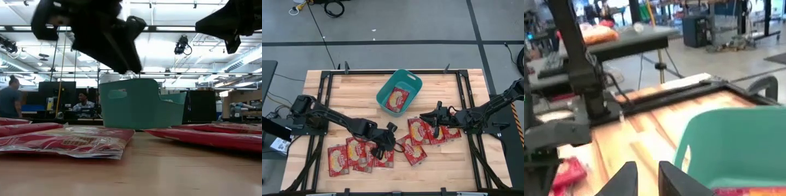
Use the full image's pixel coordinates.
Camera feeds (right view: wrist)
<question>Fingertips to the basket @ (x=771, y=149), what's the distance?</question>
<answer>approximately 0.321 meters</answer>
